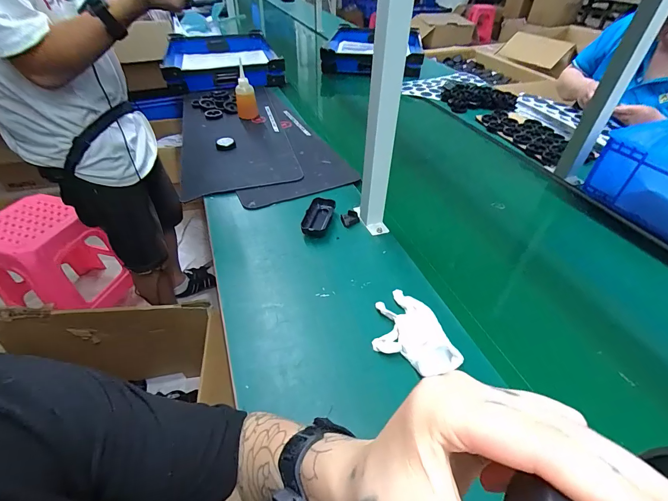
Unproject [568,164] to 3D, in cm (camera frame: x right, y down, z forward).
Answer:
(57.6, -21.2, 82.2)

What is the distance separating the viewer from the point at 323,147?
0.950 meters

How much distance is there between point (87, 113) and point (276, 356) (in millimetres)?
700

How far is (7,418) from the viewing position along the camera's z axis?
0.604ft

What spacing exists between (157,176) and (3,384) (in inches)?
39.64

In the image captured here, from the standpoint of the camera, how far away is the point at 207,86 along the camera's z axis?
126.3cm

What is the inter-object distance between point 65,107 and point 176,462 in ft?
2.573

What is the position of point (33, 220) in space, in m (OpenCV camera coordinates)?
(-1.041, -0.102, 1.157)

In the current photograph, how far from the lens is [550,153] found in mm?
902

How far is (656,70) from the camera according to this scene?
3.087 feet

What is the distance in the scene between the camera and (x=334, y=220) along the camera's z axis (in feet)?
2.309

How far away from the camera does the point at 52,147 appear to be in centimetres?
74.3

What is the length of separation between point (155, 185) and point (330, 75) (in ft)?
3.118

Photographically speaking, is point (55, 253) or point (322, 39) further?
point (322, 39)

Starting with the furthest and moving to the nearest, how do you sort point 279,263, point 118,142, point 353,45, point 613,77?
1. point 353,45
2. point 118,142
3. point 613,77
4. point 279,263

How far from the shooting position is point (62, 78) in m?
0.595

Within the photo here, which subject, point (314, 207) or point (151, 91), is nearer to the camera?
point (314, 207)

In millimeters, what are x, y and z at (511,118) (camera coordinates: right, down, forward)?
(581, -433, 1094)

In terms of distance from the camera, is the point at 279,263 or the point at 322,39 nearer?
the point at 279,263

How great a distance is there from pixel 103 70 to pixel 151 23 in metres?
1.159

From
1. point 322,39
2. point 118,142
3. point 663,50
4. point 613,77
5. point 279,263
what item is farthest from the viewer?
point 322,39

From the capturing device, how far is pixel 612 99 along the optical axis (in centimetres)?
71.5

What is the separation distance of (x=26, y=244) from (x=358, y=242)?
3.776ft
